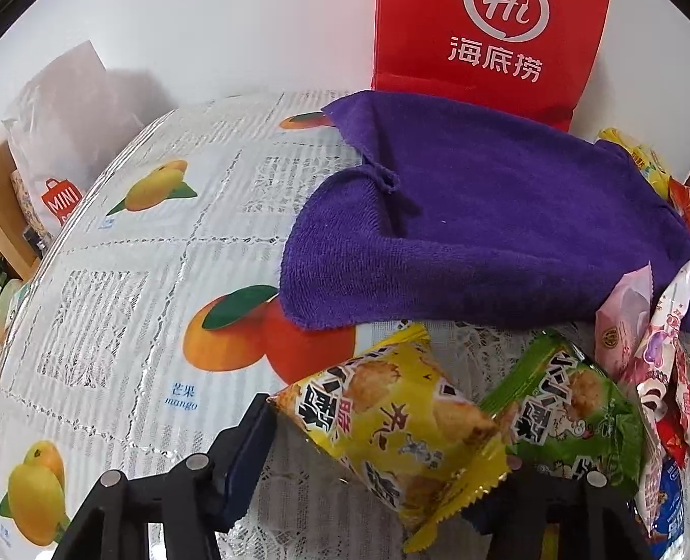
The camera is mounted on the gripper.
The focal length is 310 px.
Depth reading at the yellow snack pack seen at [399, 435] in mm? Tell me briefly.
=> Around 76 mm.
Point [573, 493] from point [447, 442], distance in mm? Answer in a sentence.
=> It comes to 42 mm.
Is the tabletop seen at [119, 293] out past 90 mm from the camera?
=> yes
Compute the depth of the green pack seen at [571, 425] in camera coordinates. Give it in mm. Answer in a sentence.
=> I'd say 82 mm.
Is the gap between the camera and the purple towel seen at [486, 232] smaller than 100 mm?
=> no
Now find how far the green pack seen at [571, 425] is from the tabletop seen at [119, 293]. Give it in mm. Tell me briefly.
=> ~234 mm
camera to point [553, 499] distance pls
Give it in mm. Tell me briefly.
=> 53 mm from the camera.
